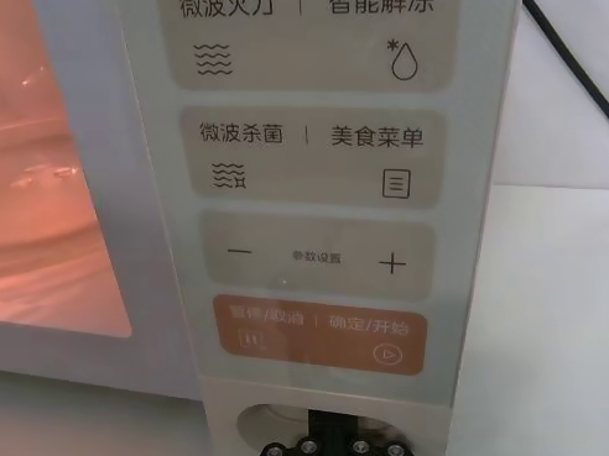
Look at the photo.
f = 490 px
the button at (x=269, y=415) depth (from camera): 0.158 metres
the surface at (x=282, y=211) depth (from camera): 0.116 metres
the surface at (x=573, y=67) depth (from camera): 0.349 metres
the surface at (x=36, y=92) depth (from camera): 0.452 metres
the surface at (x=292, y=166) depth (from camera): 0.109 metres
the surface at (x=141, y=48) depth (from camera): 0.103 metres
